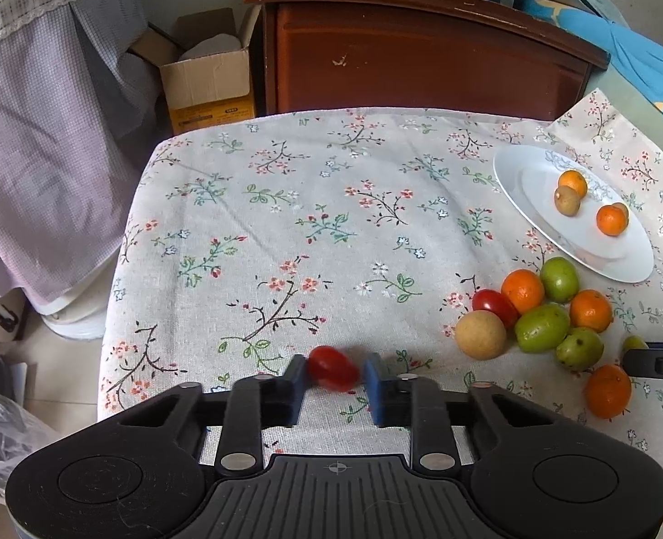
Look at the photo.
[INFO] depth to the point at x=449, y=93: 14.0 inches
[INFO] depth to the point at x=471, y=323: 6.7 inches
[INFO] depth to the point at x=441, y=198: 10.6 inches
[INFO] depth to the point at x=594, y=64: 12.7 inches
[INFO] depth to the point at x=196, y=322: 7.2 inches
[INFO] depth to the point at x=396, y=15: 10.6 inches
